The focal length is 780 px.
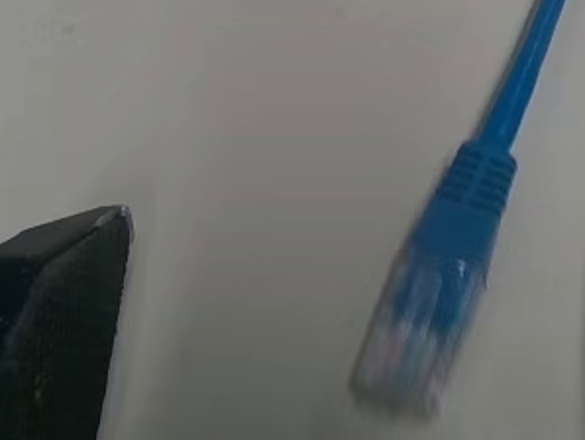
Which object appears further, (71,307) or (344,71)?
(344,71)

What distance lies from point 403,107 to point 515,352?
41 millimetres

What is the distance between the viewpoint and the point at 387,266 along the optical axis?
109mm

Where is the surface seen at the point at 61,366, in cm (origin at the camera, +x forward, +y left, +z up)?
(7.9, 2.3, -1.4)

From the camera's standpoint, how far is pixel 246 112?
12.0 cm

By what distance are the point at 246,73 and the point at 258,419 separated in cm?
5.4

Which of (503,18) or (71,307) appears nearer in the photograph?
(71,307)

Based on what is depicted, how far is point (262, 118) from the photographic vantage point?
0.119m

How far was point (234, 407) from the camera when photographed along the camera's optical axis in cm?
10.1

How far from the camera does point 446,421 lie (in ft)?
0.328

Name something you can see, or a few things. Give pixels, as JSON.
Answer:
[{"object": "blue cable", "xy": [532, 55]}]

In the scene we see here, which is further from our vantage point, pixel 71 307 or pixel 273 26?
pixel 273 26

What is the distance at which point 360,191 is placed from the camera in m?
0.113

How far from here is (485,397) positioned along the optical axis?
101mm

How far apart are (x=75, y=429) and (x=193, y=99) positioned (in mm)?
57

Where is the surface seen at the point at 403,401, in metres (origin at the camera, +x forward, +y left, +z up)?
(0.101, -0.014, -0.023)

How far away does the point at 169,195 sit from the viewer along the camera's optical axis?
0.376 feet

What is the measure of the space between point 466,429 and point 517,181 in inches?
1.44
